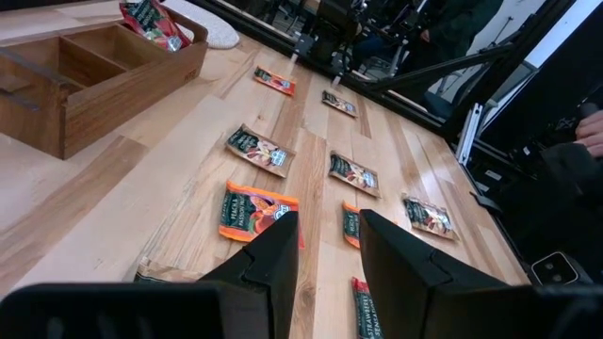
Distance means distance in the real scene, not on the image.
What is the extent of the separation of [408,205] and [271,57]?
0.415m

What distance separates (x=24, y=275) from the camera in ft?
0.545

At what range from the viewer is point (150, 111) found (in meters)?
0.320

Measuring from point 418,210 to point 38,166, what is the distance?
0.402m

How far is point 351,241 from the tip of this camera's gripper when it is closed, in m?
0.205

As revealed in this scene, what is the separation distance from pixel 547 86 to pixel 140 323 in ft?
10.024

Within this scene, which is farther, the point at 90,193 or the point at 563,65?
the point at 563,65

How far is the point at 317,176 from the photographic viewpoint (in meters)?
0.373

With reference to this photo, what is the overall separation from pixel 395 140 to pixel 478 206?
18.7 centimetres

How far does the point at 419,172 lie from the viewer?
1.736 feet

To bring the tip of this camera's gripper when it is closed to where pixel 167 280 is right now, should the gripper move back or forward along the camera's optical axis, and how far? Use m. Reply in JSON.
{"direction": "forward", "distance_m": 0.088}

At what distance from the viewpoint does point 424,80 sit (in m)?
0.701

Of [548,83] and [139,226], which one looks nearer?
[139,226]

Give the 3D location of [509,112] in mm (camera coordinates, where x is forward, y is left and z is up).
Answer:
(2522, -1714, 509)

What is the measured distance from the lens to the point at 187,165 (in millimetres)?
286

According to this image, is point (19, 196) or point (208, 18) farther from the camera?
point (208, 18)

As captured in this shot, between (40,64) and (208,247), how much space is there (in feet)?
0.689

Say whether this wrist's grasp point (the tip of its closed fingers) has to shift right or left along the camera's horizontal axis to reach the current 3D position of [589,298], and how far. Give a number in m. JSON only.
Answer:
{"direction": "right", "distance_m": 0.023}

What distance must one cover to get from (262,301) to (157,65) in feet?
1.000

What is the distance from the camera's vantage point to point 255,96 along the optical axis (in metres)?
0.464

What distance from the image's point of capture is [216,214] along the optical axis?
258 millimetres

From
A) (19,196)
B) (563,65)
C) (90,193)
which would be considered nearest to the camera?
(19,196)

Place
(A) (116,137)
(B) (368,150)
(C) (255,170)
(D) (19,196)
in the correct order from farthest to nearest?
1. (B) (368,150)
2. (C) (255,170)
3. (A) (116,137)
4. (D) (19,196)

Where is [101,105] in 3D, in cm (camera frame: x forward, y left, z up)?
(24.0, 16.1, 5.4)

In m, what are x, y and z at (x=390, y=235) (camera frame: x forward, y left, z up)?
(0.082, -0.023, -0.017)

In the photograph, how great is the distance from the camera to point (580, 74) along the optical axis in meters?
2.176

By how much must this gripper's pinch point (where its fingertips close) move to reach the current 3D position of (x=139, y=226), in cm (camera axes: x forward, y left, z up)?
(10.9, 12.8, -1.9)
